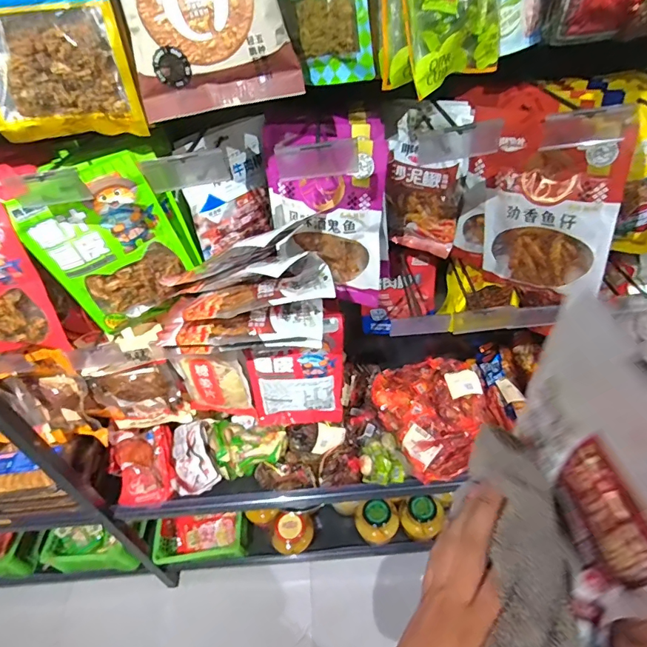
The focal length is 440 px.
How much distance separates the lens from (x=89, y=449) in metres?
1.139

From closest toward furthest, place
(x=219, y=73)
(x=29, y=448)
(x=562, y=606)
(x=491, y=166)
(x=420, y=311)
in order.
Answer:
(x=562, y=606) → (x=219, y=73) → (x=491, y=166) → (x=29, y=448) → (x=420, y=311)

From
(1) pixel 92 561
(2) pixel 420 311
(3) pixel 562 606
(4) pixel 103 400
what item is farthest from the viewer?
(1) pixel 92 561

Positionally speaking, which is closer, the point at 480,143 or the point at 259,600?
the point at 480,143

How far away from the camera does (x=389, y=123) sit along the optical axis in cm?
74.0

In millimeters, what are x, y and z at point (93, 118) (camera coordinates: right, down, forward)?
(-296, -264, 563)

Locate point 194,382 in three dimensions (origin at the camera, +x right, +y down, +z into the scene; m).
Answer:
(-0.264, 0.120, 0.894)

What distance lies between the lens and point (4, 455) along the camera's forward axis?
1.067m

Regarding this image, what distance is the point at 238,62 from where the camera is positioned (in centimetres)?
50.5

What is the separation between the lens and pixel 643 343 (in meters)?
0.849

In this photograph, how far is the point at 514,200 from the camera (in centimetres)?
68.6

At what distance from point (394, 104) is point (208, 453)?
35.48 inches

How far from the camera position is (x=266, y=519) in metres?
1.411

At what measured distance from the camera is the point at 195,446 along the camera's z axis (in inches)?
44.42

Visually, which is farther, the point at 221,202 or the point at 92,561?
the point at 92,561

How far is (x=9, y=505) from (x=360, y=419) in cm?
88.8

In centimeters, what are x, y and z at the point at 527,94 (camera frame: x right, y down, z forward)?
(33.4, -37.5, 71.8)

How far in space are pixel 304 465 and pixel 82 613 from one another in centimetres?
108.9

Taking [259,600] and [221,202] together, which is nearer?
[221,202]

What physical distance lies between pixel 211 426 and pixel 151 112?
0.848m

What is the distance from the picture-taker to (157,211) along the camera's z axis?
0.682 m

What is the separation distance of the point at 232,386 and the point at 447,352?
710 mm

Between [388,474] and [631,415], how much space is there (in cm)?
89.3
